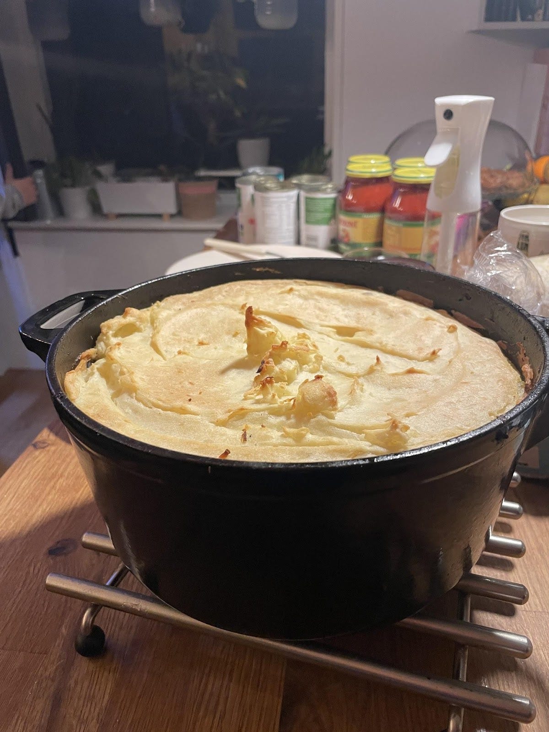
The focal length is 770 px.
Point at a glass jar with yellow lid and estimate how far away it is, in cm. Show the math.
Position in the image: (364, 203)
Edges: (353, 248), (374, 156)
Apparent size = sqrt((374 - 353)**2 + (248 - 156)**2) = 94 px
Real size ~ 13.7 cm
Depth = focal length * real size / apparent size = 770 * 13.7 / 94 = 112.2 cm
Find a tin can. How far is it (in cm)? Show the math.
Position in the image: (247, 207)
Edges: (244, 243), (250, 175)
Apparent size = sqrt((250 - 244)**2 + (243 - 175)**2) = 68 px
Real size ~ 10.8 cm
Depth = focal length * real size / apparent size = 770 * 10.8 / 68 = 122.3 cm
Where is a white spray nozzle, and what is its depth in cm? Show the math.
Position in the image: (456, 181)
Edges: (447, 273), (463, 94)
Apparent size = sqrt((463 - 447)**2 + (273 - 94)**2) = 180 px
Real size ~ 21.8 cm
Depth = focal length * real size / apparent size = 770 * 21.8 / 180 = 93.3 cm
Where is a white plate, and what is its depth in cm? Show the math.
Position in the image: (230, 258)
Edges: (167, 269), (340, 255)
Apparent size = sqrt((340 - 167)**2 + (269 - 255)**2) = 174 px
Real size ~ 25.7 cm
Depth = focal length * real size / apparent size = 770 * 25.7 / 174 = 113.7 cm
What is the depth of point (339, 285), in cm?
83.9
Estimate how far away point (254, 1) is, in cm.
162.8
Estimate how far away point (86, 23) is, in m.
1.74
